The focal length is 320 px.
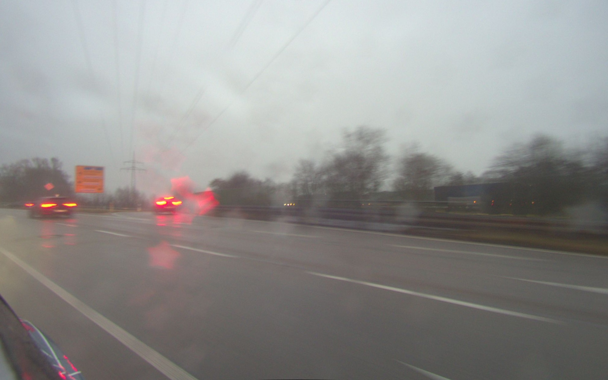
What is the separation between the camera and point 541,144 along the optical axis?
35492 mm

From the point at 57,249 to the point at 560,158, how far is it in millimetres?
43202

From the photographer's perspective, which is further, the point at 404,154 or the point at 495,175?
the point at 404,154

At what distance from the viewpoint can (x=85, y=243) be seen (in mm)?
9754

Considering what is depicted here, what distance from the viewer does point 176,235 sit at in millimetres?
11601

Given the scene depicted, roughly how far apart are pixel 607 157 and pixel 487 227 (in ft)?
95.8

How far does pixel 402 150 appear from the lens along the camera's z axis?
34579mm

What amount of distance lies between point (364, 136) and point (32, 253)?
2743cm

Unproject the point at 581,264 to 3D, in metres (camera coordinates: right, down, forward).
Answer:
(6.96, 1.82, 7.78)

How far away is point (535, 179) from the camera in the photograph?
2358 cm

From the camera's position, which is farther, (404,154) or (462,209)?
(404,154)

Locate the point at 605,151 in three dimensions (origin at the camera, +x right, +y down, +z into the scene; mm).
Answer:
(29783, -3560, 30704)

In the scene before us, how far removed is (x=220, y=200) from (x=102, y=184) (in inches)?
711

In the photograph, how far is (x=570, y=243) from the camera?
25.9 ft

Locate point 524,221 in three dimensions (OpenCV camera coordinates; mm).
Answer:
(6375, 895, 8946)

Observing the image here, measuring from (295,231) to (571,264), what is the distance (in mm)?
8188

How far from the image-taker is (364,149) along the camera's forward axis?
31709 mm

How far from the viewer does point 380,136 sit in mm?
33676

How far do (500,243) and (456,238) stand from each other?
116 cm

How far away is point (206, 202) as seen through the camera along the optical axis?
25.2 metres

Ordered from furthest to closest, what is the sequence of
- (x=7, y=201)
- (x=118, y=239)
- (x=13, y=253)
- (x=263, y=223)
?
1. (x=7, y=201)
2. (x=263, y=223)
3. (x=118, y=239)
4. (x=13, y=253)

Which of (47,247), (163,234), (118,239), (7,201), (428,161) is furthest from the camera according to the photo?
(7,201)

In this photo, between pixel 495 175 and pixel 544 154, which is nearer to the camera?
pixel 495 175
